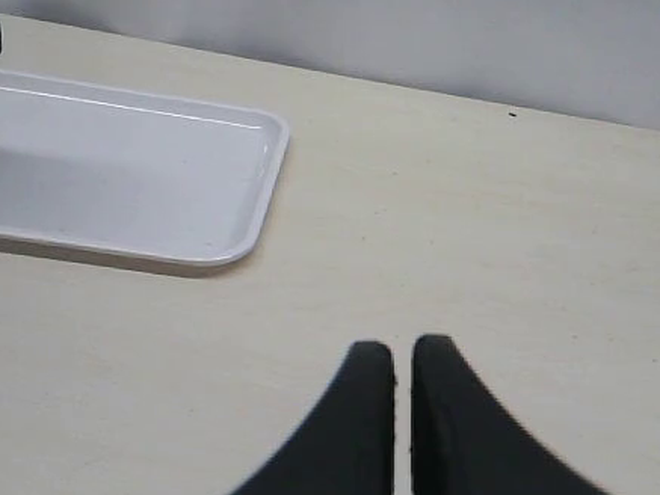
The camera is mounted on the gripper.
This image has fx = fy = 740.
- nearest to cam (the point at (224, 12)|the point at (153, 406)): the point at (153, 406)
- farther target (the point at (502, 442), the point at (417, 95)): the point at (417, 95)
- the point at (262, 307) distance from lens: 16.4in
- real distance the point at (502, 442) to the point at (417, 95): 24.7in
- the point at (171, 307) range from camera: 16.1in
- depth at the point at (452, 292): 17.7in
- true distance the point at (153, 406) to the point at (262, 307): 3.4in
